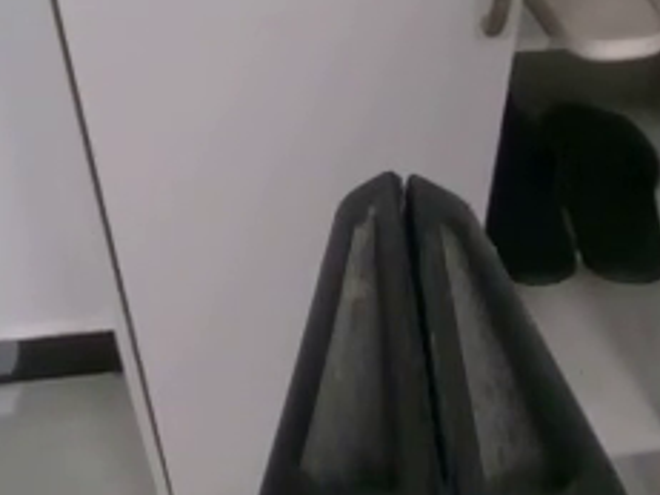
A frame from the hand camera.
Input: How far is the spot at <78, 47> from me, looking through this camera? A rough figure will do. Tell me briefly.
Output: Seen from the camera, the spot at <78, 47> lies at a depth of 46 centimetres.
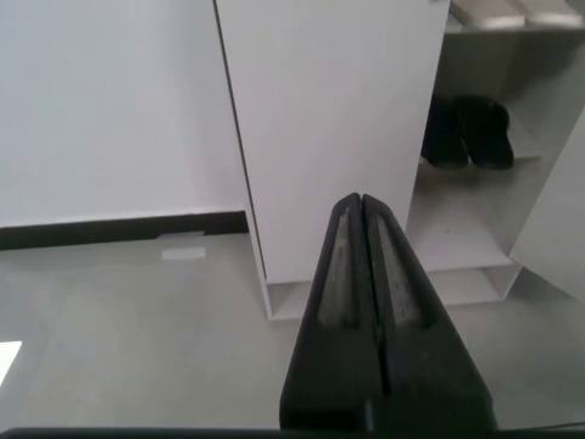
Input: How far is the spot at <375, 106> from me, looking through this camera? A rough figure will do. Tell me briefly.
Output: Seen from the camera, the spot at <375, 106> lies at a depth of 48 centimetres.
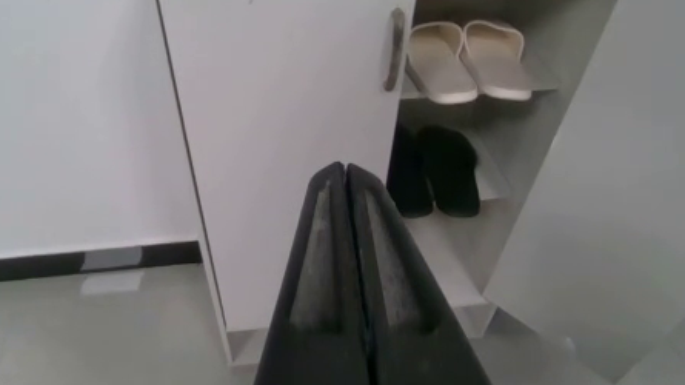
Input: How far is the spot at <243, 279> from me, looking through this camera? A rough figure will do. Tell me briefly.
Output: Seen from the camera, the spot at <243, 279> lies at a depth of 74 centimetres.
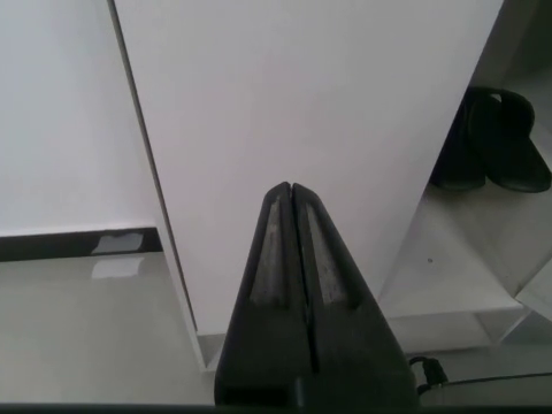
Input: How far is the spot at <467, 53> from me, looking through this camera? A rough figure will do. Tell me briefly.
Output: Seen from the camera, the spot at <467, 53> lies at a depth of 26 centimetres.
